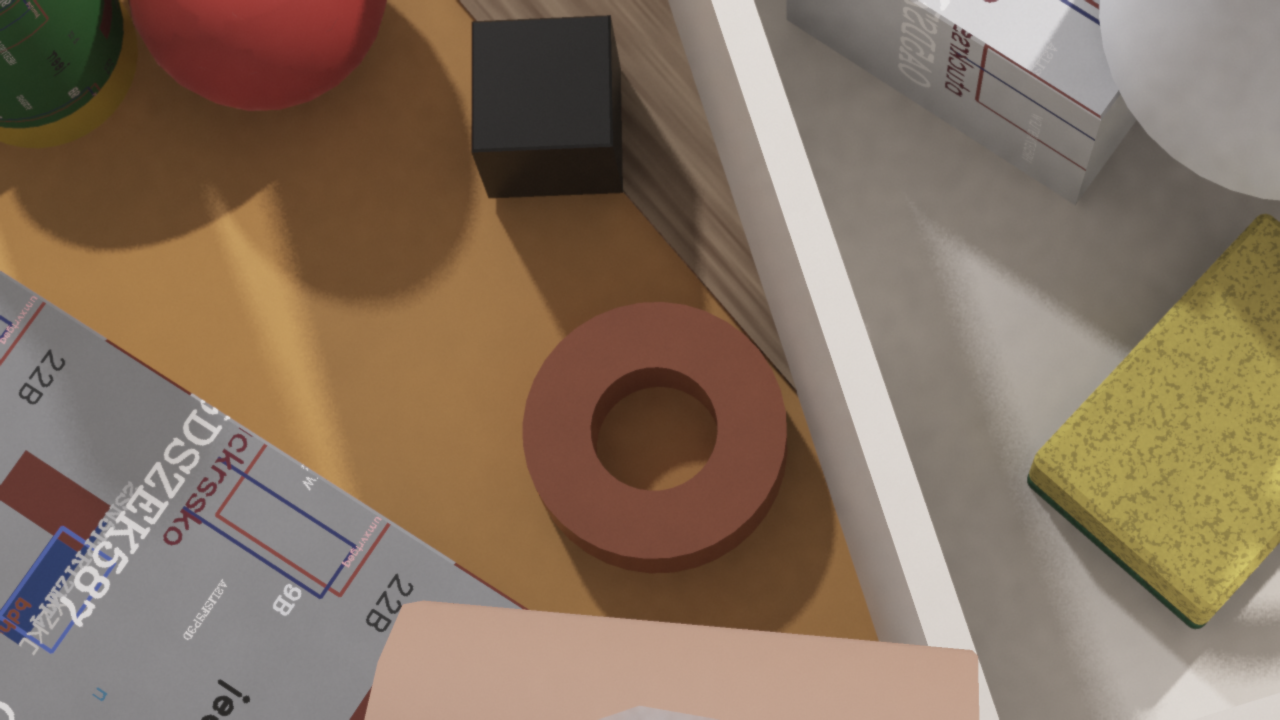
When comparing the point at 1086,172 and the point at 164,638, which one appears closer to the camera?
the point at 164,638

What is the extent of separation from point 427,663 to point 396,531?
0.18 meters

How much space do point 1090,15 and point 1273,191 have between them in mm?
61

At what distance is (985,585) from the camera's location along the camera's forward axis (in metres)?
0.62

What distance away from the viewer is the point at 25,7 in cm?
60.4

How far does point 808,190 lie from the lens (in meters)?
0.53

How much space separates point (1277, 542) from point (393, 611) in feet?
0.69

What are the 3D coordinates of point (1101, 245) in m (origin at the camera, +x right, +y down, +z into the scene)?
(0.120, -0.030, 0.644)

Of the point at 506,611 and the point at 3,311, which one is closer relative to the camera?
the point at 506,611

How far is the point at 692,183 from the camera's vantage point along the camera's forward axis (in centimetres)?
65.6

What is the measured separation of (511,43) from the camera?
24.87 inches

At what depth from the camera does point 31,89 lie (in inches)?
25.13

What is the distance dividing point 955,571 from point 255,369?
190 millimetres

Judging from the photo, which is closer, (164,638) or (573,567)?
(164,638)

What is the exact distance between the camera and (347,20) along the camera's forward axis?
0.63 meters

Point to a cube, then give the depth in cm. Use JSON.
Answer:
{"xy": [546, 106], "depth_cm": 62.6}

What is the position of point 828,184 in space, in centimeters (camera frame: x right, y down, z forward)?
(5.0, -4.6, 65.3)

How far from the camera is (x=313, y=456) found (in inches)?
25.40
